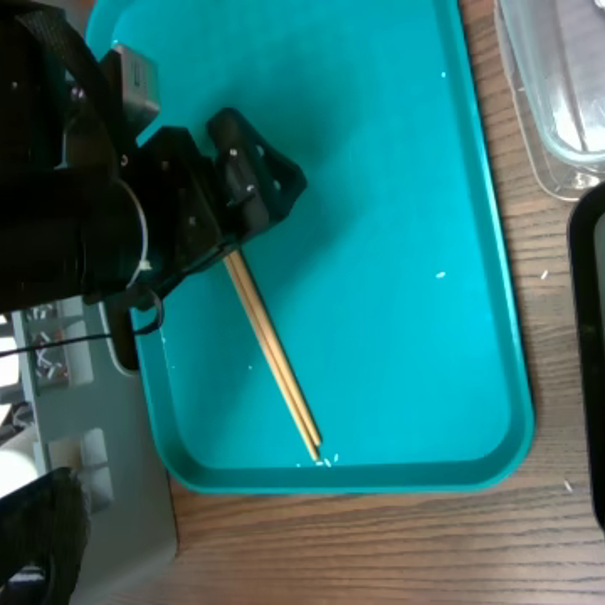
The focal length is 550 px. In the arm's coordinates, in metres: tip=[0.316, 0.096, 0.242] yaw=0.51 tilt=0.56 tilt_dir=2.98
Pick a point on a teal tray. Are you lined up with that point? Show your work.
Teal tray: at (380, 274)
Where the gripper would land: (533, 328)
Gap right in the picture ≈ -0.095 m
Gap up in the picture ≈ 0.028 m
Picture right, in the arm's axes = (cos(yaw), sin(yaw)) = (cos(0.51), sin(0.51)) = (0.873, 0.488)
Picture up, in the arm's axes = (-sin(yaw), cos(yaw)) = (-0.488, 0.873)
Move = gap right * picture right + gap up * picture up = -0.095 * (0.873, 0.488) + 0.028 * (-0.488, 0.873) = (-0.097, -0.022) m
New position = tip + move = (0.316, 0.096) + (-0.097, -0.022) = (0.219, 0.074) m
Distance to move = sqrt((-0.097)^2 + (-0.022)^2) = 0.099 m
Lined up (within 0.02 m)? 0.099 >= 0.02, so no
